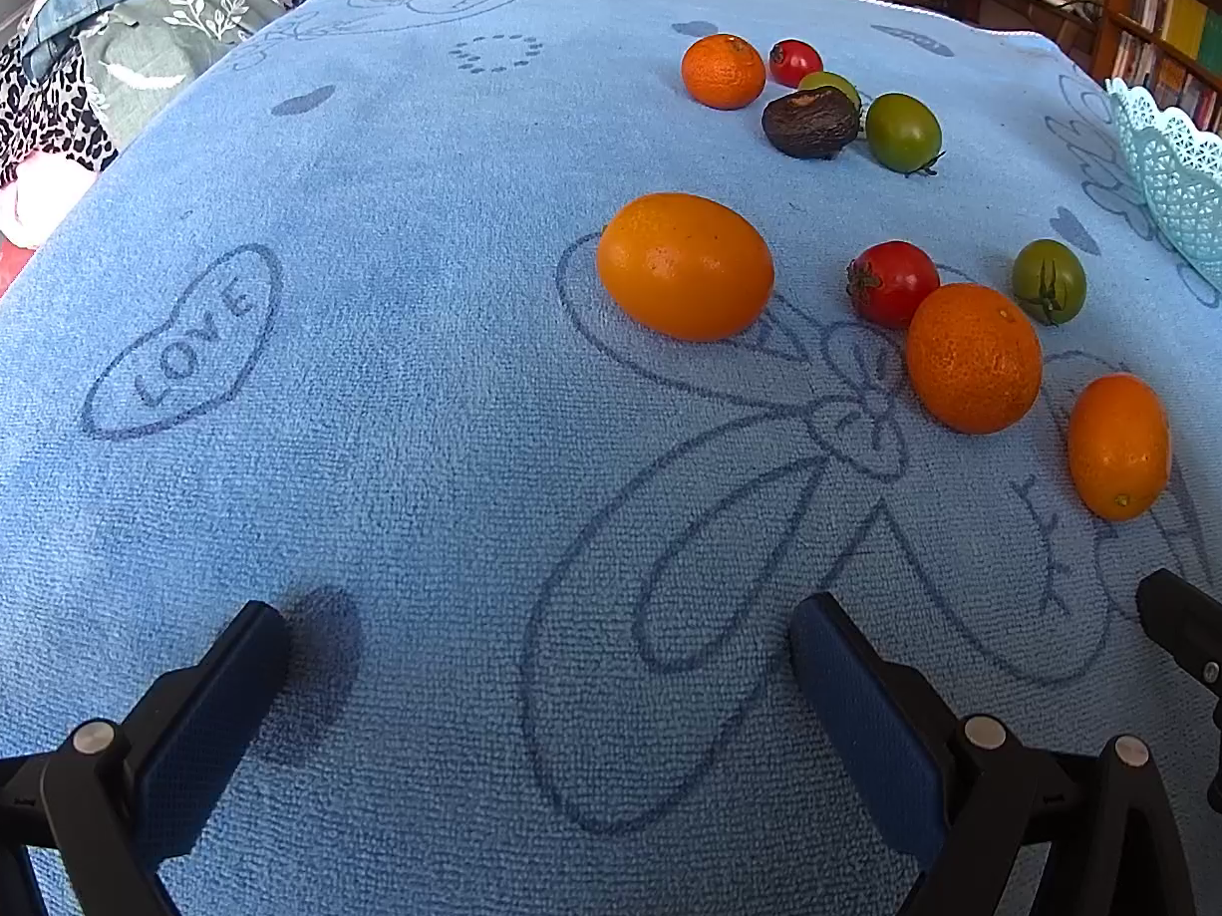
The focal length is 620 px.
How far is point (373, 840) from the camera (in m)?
0.086
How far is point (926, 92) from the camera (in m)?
0.278
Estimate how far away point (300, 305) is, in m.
0.168
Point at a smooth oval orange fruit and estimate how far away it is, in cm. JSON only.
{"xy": [680, 264], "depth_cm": 13.5}
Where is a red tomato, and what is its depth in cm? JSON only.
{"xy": [890, 277], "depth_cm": 14.5}
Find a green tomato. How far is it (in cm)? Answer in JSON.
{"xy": [901, 129], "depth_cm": 19.7}
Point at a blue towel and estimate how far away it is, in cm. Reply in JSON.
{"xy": [320, 359], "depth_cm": 15.3}
